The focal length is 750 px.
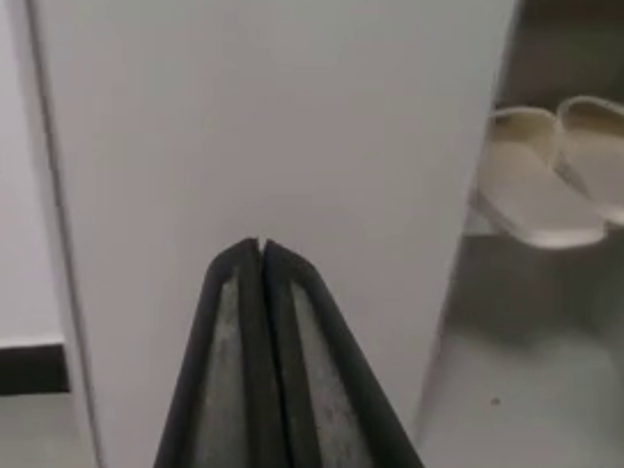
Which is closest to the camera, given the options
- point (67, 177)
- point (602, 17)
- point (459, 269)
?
point (67, 177)

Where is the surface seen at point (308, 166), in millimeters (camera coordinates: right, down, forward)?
(-4, -40, 469)

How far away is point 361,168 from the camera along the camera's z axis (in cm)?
47.9

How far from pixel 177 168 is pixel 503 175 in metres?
0.315

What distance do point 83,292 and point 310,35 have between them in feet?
0.700

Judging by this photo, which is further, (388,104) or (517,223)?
(517,223)

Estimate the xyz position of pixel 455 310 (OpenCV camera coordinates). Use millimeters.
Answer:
(155, 87, 864)

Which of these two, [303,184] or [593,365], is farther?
[593,365]

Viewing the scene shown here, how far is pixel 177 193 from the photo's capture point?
456mm

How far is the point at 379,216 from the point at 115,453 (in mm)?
279

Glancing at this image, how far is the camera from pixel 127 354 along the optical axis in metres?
0.517

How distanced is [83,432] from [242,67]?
0.301 metres

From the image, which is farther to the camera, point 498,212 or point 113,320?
point 498,212

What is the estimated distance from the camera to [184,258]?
48.3 cm

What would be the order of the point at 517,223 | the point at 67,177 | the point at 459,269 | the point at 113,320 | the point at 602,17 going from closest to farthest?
1. the point at 67,177
2. the point at 113,320
3. the point at 517,223
4. the point at 602,17
5. the point at 459,269

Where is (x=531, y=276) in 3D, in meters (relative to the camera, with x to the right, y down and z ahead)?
(0.250, 0.052, 0.921)

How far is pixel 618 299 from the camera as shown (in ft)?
2.688

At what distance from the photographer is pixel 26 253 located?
781mm

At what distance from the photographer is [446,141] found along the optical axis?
1.581 ft

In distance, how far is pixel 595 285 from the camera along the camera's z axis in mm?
862

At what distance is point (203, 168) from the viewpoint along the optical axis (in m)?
0.452

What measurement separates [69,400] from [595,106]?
640 millimetres

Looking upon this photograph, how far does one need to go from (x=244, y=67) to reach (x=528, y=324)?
55.5 centimetres
